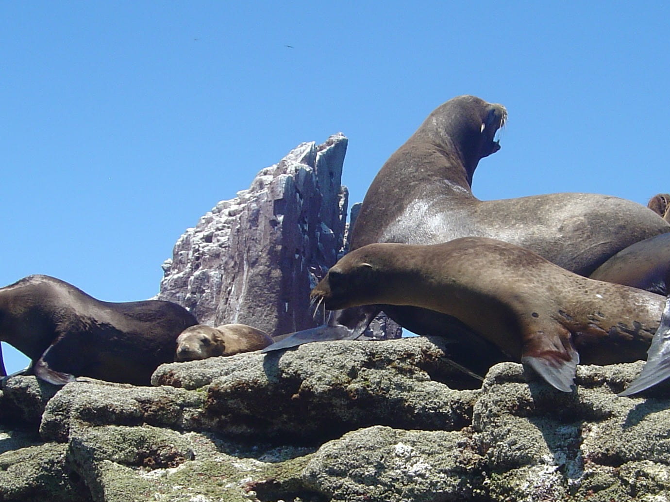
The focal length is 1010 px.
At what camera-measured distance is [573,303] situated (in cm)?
608

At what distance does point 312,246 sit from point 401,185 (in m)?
3.36

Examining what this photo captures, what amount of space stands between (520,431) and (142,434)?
7.61ft

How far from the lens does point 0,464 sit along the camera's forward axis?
21.5 feet

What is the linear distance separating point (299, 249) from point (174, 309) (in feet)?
11.4

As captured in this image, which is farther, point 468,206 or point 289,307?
point 289,307

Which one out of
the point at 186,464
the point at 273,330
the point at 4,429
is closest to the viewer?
the point at 186,464

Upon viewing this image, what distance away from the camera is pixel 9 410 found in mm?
7773

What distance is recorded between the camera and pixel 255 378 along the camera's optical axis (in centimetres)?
609

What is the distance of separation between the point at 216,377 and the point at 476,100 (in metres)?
5.56

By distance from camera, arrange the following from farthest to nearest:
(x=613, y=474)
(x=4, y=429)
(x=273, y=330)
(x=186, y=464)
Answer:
1. (x=273, y=330)
2. (x=4, y=429)
3. (x=186, y=464)
4. (x=613, y=474)

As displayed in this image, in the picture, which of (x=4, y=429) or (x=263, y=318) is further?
(x=263, y=318)

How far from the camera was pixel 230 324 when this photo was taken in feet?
34.2

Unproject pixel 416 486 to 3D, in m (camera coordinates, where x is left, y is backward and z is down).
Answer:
(-0.42, -5.06, 1.20)

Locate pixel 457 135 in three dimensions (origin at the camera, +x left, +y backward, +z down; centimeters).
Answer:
(-128, -1058, -120)

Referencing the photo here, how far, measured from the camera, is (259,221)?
12522mm

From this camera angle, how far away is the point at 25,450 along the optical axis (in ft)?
22.0

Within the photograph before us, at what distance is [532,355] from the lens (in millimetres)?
5454

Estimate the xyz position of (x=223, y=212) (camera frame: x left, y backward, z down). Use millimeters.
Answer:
(1438, -13315, -488)

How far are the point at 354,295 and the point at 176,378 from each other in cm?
147

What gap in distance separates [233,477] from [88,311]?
349cm

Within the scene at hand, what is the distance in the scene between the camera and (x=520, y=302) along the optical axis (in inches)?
239
